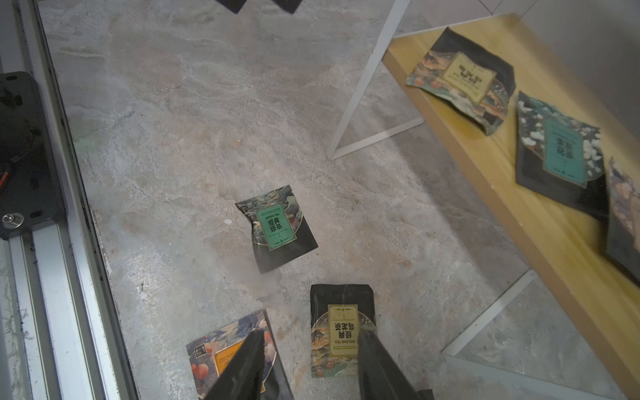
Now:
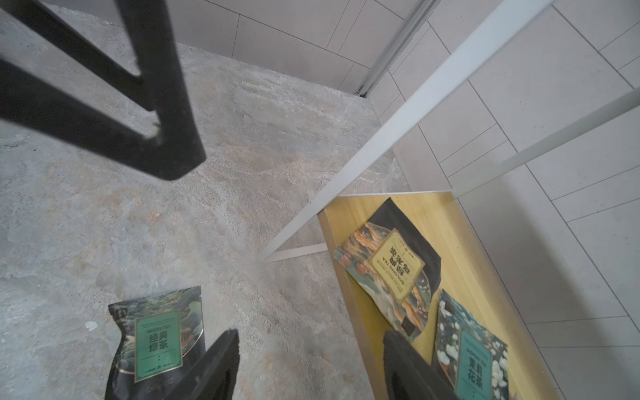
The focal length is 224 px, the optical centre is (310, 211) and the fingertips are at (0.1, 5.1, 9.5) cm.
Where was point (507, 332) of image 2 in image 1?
[599, 123]
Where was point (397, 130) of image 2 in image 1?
out of view
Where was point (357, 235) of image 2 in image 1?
[424, 62]
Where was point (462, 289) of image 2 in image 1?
[543, 95]
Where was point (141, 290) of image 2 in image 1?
[250, 195]
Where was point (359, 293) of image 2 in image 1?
[437, 104]
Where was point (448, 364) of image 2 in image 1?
[534, 145]
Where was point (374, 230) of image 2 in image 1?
[438, 56]
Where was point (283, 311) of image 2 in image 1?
[360, 193]
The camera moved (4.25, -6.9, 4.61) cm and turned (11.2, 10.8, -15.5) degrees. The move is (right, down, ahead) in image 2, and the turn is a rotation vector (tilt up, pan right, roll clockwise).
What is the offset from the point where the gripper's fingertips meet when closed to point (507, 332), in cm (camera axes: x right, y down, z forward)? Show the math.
In image 1: (599, 123)
Lens distortion: small, but non-square pixels can throw off triangulation
Estimated depth ~ 21.5 cm
Right of the camera ~ 19.0 cm
Down from the camera ~ 10.8 cm
From the fingertips = (right, down, depth) - fingertips = (19.0, 10.8, 21.5) - (0.1, 5.1, 9.5) = (18.9, 5.7, 12.0) cm
Between the fingers? no
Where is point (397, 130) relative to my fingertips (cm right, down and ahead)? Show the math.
In image 1: out of view, so can't triangulate
Estimated depth ~ 10.9 cm
Right of the camera ~ 4.3 cm
Down from the camera ~ -3.7 cm
From the fingertips = (right, down, depth) - fingertips = (4.3, -3.7, 10.9) - (0.1, 5.1, 9.5) = (4.2, -8.8, 1.4) cm
Between the fingers? no
